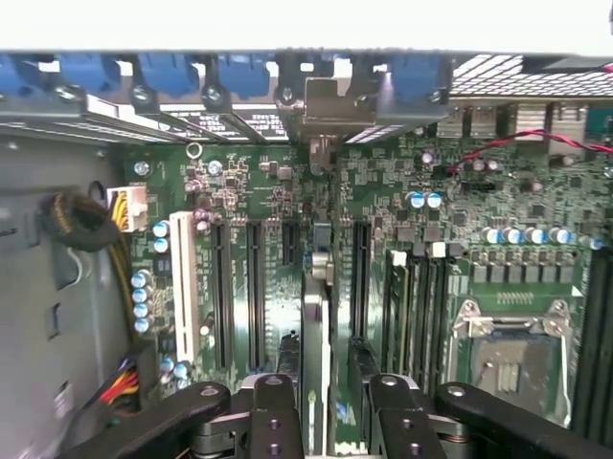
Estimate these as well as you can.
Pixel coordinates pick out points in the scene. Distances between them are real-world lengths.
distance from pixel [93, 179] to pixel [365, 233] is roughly 0.149 meters
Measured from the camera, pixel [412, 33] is 0.063 meters away.
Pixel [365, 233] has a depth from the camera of 0.214 meters.
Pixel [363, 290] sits 0.222 meters from the camera.
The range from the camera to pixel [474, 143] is 0.211 meters.
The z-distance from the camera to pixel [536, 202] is 0.218 meters.
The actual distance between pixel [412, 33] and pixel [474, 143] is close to 0.168 meters.
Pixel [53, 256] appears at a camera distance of 0.165 meters.
